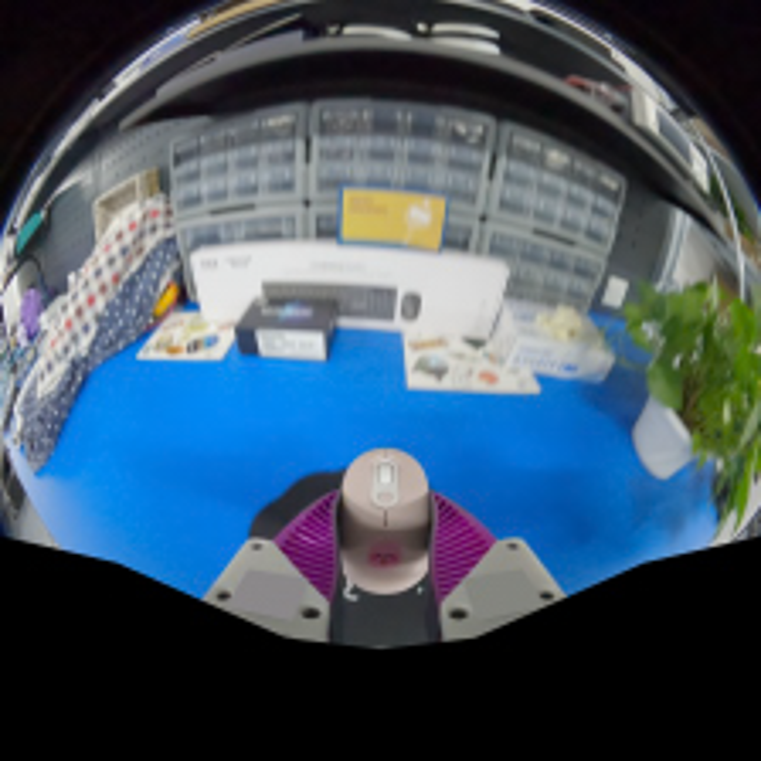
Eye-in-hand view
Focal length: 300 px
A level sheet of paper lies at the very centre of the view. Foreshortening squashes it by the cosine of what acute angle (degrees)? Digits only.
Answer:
47
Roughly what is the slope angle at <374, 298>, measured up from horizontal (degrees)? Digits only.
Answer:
89
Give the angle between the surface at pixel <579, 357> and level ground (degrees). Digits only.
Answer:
89
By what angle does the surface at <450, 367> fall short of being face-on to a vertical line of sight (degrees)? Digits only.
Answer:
1
